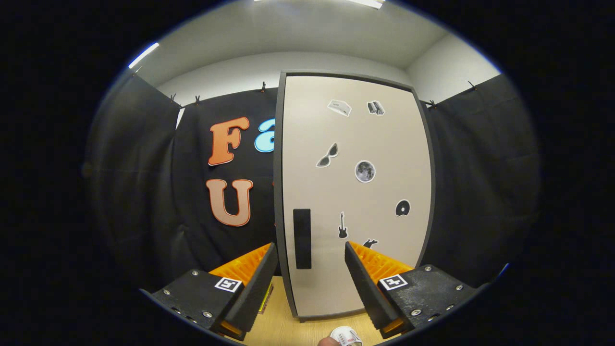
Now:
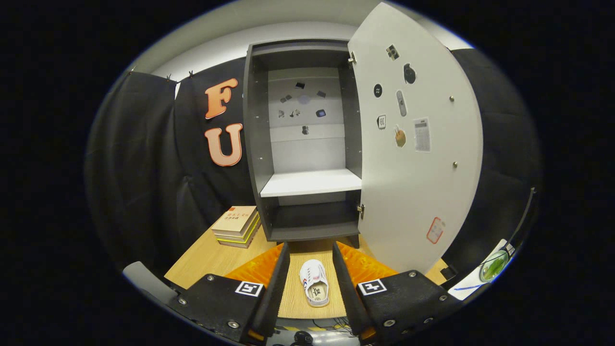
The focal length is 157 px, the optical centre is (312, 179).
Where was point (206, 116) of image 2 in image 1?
[209, 162]
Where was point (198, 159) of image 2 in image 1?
[196, 208]
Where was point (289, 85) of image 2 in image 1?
hidden
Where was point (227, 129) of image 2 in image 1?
[234, 184]
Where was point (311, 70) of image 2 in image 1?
hidden
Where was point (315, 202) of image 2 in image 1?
hidden
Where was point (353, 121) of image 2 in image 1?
hidden
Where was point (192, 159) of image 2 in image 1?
[191, 208]
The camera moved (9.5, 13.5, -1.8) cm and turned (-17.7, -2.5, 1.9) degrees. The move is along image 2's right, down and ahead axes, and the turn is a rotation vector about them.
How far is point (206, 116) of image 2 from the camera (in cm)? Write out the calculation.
In image 1: (209, 162)
Lens distortion: too large to triangulate
Depth ≈ 74.4 cm
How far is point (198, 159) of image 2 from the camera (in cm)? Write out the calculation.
In image 1: (196, 208)
Lens distortion: too large to triangulate
Depth ≈ 80.9 cm
